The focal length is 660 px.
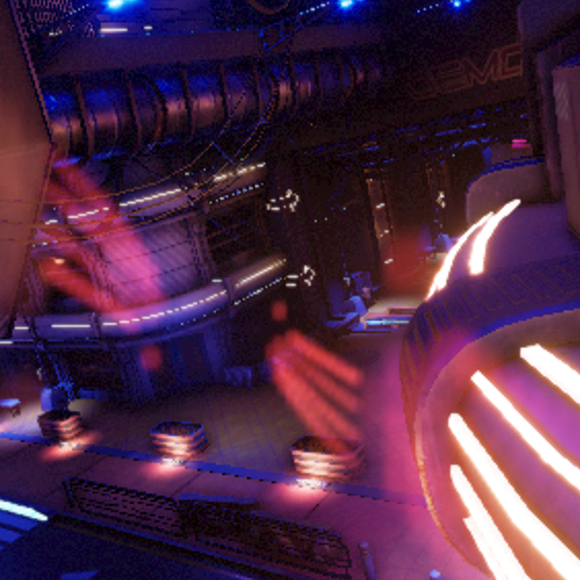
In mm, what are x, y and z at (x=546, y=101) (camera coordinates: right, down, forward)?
(1272, -937, 3561)

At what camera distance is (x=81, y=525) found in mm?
20197

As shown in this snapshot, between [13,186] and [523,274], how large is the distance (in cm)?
1042

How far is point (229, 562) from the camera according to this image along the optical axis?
657 inches

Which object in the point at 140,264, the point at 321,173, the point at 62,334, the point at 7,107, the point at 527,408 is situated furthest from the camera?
the point at 321,173

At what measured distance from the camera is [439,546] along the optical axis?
1574 cm

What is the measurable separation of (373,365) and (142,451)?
1026cm

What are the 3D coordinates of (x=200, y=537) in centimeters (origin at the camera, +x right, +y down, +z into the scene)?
(-254, 692, 1770)

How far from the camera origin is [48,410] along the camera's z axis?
101ft

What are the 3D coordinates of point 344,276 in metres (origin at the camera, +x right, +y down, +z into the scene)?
(2.82, -0.60, 37.15)

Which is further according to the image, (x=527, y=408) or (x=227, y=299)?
(x=227, y=299)

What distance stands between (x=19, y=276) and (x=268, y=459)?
38.6 feet

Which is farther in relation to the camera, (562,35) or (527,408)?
(562,35)

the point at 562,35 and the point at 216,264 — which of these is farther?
the point at 216,264

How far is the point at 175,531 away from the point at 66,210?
14.4 metres

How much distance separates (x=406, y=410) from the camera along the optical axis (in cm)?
203

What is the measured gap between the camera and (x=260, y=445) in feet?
75.0

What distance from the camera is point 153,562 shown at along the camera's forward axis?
17501 mm

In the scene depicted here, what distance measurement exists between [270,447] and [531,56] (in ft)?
65.5

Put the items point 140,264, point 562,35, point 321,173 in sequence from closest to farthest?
point 562,35 < point 140,264 < point 321,173

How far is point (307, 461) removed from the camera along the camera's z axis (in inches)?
787

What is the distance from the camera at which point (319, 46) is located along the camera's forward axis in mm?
21591

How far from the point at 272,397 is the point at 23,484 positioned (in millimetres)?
10282
